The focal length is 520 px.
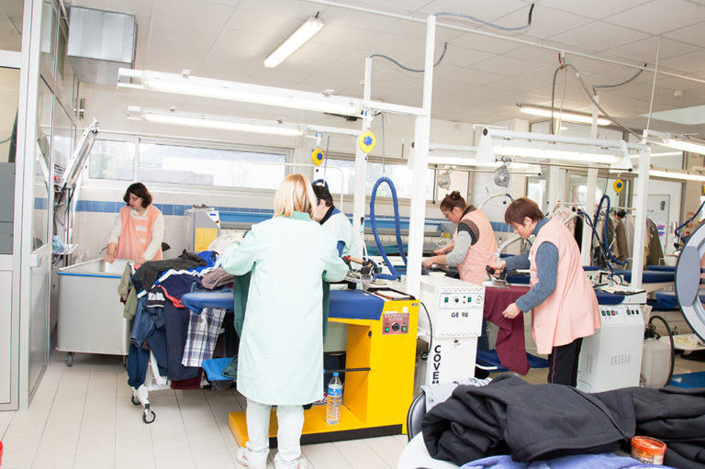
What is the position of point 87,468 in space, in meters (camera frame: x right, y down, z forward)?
(-1.31, 1.16, 2.57)

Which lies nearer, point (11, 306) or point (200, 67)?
point (11, 306)

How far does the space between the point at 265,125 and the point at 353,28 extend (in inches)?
43.5

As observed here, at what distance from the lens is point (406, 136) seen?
812 centimetres

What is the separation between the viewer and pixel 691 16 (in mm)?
3754

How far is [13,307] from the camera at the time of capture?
318 cm

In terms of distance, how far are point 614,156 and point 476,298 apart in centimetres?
170

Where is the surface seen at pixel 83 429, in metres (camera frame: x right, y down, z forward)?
(-1.56, 1.13, 3.02)

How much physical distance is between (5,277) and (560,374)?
3.44 meters

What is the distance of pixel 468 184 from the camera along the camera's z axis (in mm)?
8477

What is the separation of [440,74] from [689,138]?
244 centimetres

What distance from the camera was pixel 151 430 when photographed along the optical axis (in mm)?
3057

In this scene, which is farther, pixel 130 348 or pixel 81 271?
pixel 81 271

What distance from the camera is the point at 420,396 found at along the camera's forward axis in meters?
1.49

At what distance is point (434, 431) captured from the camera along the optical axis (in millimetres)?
1218

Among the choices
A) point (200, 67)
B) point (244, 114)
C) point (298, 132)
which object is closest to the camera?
point (298, 132)

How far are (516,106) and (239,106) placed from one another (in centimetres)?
366

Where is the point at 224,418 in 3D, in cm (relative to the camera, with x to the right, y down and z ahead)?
(-81, 117, 330)

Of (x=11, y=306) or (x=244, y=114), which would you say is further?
(x=244, y=114)

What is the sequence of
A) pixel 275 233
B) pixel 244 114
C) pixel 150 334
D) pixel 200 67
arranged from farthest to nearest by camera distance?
pixel 244 114 > pixel 200 67 > pixel 150 334 > pixel 275 233

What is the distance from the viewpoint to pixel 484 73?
5492 millimetres

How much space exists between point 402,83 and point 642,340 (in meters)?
3.65

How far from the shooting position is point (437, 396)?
57.0 inches
